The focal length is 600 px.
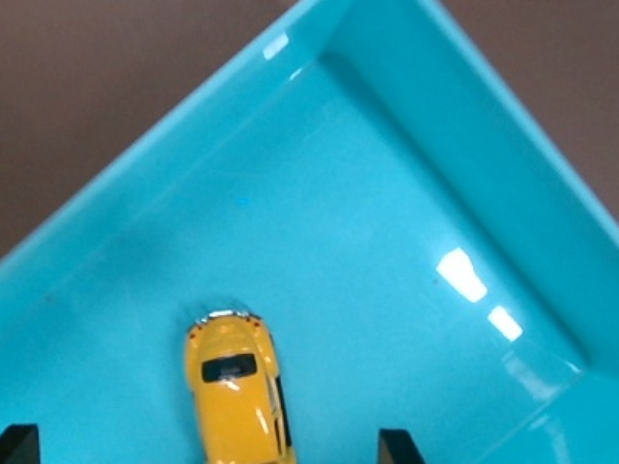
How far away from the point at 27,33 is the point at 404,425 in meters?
0.28

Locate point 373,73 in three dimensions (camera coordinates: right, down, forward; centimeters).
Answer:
(3.0, -7.5, 28.6)

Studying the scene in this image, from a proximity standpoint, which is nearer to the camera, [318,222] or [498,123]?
[498,123]

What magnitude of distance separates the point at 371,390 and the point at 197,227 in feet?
0.41

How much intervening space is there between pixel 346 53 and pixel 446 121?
0.06 meters

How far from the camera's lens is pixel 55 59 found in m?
0.30

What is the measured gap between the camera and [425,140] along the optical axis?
30.2cm

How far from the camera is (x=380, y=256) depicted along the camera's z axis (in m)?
0.32

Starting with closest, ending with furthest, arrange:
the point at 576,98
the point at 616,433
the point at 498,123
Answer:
1. the point at 498,123
2. the point at 616,433
3. the point at 576,98

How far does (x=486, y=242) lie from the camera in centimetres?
32.5

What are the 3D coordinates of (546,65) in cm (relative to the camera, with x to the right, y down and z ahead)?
(12.4, -8.7, 32.5)

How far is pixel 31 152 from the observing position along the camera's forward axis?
298 millimetres

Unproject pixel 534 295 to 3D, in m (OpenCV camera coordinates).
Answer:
(0.118, 0.034, 0.329)

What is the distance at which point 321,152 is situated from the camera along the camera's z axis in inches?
12.31

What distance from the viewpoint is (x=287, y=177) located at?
0.31 m

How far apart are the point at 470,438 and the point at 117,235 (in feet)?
0.70

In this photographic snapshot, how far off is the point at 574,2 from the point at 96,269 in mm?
286

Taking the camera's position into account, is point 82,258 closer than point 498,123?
No

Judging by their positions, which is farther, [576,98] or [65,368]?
[576,98]

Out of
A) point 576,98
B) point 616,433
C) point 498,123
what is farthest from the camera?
point 576,98

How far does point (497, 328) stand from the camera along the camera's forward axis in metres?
0.33

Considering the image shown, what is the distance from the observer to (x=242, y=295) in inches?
12.31

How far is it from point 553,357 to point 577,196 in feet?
0.43
